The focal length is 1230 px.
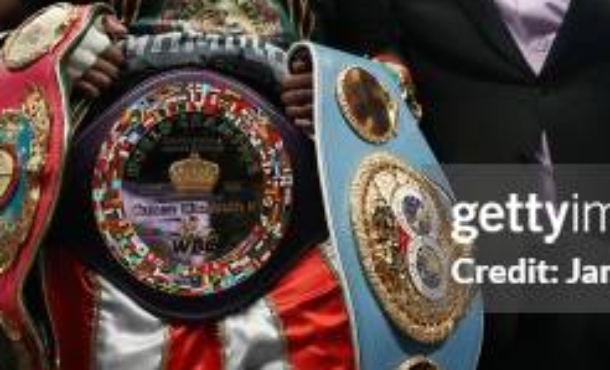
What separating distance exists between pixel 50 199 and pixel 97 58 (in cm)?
19

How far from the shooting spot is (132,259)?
1482 mm

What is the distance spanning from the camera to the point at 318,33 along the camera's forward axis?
65.4 inches

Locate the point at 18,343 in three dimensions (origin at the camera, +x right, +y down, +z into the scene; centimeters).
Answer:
(-34, 19, 146)

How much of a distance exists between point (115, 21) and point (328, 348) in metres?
0.49

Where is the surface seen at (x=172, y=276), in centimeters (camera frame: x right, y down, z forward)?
(-16, 11, 148)

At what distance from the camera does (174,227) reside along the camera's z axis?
1497 mm

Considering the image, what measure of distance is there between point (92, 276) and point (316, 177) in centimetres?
30

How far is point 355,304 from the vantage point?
4.61 feet

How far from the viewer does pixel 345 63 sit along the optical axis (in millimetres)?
1540

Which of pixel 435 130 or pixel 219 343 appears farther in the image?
pixel 435 130

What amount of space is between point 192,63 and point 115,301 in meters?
0.31

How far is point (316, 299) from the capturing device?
1466 millimetres

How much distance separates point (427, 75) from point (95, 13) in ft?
2.00

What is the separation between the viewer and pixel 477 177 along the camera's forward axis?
1.87 metres

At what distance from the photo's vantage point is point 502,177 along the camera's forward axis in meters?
1.86

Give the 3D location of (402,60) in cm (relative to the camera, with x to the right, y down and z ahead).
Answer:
(14, -18, 178)

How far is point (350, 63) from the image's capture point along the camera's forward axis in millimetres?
1548

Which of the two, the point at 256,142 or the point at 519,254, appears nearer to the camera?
the point at 256,142

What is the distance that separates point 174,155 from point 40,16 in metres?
0.25
